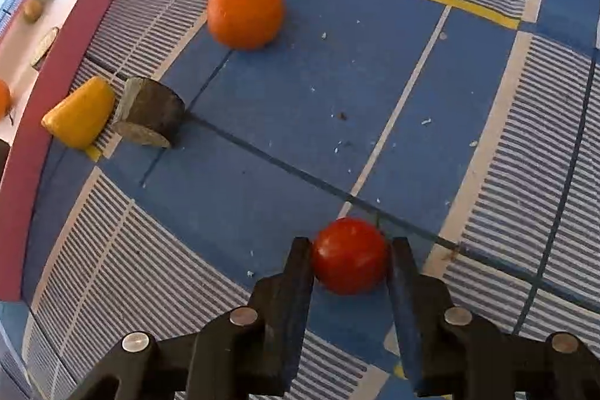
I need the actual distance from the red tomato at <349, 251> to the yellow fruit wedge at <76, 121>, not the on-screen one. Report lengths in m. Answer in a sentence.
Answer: The Euclidean distance from the red tomato at <349, 251> to the yellow fruit wedge at <76, 121> measures 0.168m.
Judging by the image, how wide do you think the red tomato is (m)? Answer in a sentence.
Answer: The width of the red tomato is 0.024m.
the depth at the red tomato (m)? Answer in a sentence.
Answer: The z-distance from the camera to the red tomato is 0.108m.
